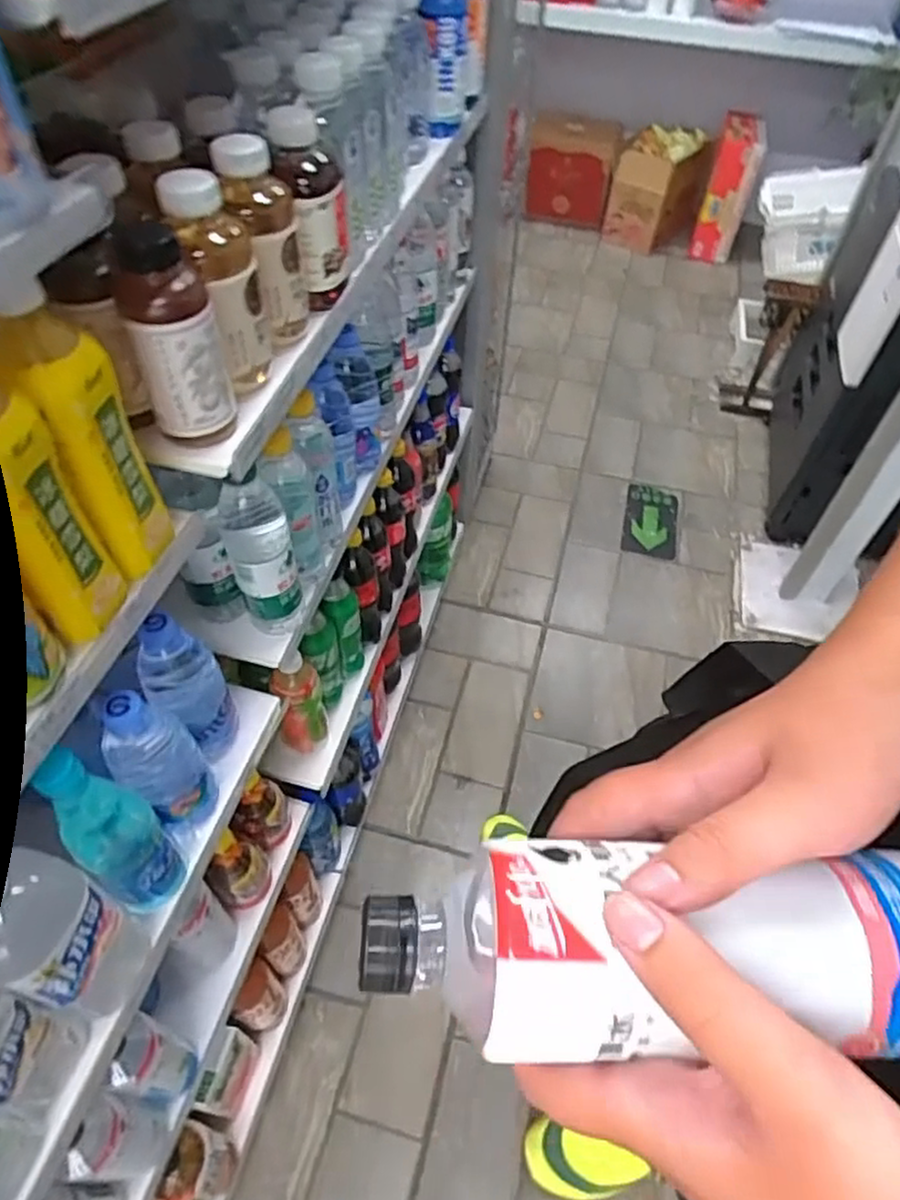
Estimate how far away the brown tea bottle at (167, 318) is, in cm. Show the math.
Edge pixels: (135, 220), (210, 442)
Physical size ≈ 16.9 cm
Size in the image = √((210 - 135)² + (442 - 220)²) = 234 px
Focal length ≈ 700 px
Depth = focal length × physical size / size in the image = 700 × 16.9 / 234 = 50.6 cm
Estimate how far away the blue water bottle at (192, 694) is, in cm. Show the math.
Edge pixels: (138, 637), (237, 731)
Physical size ≈ 13.1 cm
Size in the image = √((237 - 138)² + (731 - 637)²) = 137 px
Depth = focal length × physical size / size in the image = 700 × 13.1 / 137 = 66.9 cm
